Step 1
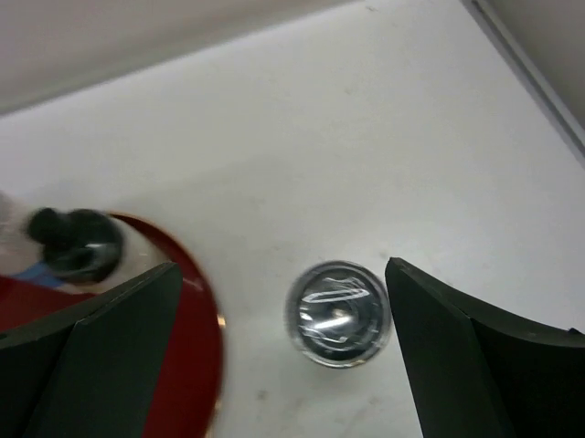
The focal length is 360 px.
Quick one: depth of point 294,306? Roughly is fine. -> About 22 cm
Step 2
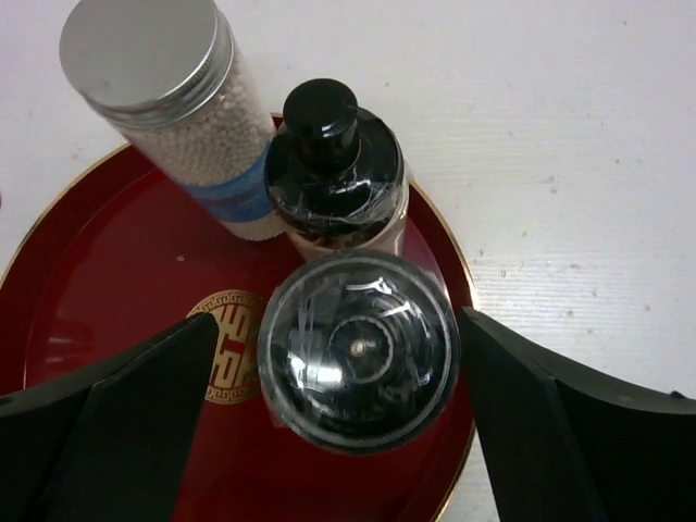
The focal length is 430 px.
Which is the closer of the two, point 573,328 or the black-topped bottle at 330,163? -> The black-topped bottle at 330,163
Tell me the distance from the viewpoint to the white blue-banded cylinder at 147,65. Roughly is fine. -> About 14 cm
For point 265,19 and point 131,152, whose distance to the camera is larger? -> Point 265,19
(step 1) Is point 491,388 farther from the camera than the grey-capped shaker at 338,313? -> No
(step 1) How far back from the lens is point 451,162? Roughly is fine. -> About 38 cm
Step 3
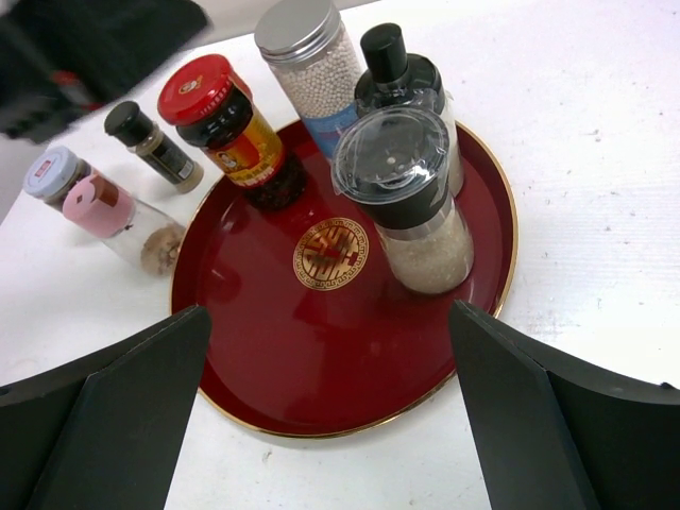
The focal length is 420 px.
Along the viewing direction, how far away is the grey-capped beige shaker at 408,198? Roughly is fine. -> About 20 cm
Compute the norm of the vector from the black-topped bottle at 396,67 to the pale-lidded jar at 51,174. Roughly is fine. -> About 37 cm
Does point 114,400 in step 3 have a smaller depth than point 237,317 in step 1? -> Yes
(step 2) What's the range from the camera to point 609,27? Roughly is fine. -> About 30 cm
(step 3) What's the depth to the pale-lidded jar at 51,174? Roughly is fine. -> About 42 cm
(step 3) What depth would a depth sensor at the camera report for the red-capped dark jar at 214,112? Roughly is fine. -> About 30 cm
